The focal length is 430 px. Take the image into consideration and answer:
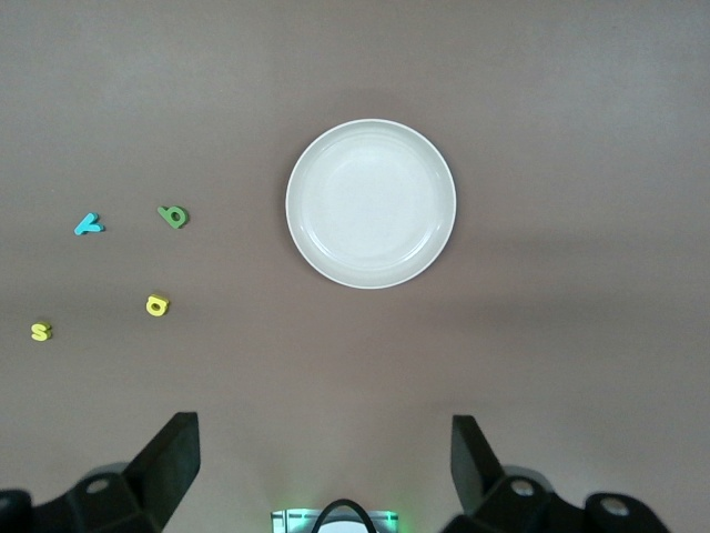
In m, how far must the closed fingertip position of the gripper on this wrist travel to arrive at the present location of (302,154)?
0.375

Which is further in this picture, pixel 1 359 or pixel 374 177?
pixel 1 359

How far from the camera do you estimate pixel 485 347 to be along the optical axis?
1.895 feet

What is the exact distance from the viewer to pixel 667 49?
0.470m

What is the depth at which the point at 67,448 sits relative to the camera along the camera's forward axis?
0.631m

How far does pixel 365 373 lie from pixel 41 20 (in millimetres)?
561

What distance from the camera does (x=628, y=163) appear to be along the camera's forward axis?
1.662 ft

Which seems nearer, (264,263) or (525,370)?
(264,263)

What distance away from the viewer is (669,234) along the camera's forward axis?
1.742ft

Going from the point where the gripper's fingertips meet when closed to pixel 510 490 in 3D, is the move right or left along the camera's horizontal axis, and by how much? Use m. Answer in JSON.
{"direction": "right", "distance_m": 0.048}

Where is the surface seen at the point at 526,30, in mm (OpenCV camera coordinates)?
(185, -260, 466)

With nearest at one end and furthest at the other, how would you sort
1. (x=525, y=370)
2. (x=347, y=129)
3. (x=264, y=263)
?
(x=347, y=129) < (x=264, y=263) < (x=525, y=370)

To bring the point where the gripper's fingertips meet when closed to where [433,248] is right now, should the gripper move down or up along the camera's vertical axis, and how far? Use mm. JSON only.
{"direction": "up", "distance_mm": 84}

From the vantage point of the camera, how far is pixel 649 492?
0.644 meters

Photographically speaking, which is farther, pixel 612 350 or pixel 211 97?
pixel 612 350

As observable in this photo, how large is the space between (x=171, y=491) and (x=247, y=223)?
16.87 inches

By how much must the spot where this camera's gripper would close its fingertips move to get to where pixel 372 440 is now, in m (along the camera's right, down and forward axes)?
(0.032, 0.190, 0.459)

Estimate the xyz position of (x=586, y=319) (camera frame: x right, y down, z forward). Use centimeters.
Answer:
(30.2, 6.7, 56.4)

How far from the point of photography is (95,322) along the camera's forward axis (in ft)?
1.874

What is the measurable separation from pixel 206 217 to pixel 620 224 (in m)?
0.512

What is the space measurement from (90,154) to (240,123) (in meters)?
0.185

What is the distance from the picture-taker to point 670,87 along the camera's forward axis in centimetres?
48.2

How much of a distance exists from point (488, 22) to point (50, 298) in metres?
0.635

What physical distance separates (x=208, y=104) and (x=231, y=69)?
4.8 cm

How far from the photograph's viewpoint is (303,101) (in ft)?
1.603

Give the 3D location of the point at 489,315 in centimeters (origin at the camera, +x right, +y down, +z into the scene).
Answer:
(17.3, 6.3, 56.4)

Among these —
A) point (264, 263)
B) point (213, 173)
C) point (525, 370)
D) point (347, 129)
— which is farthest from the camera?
point (525, 370)
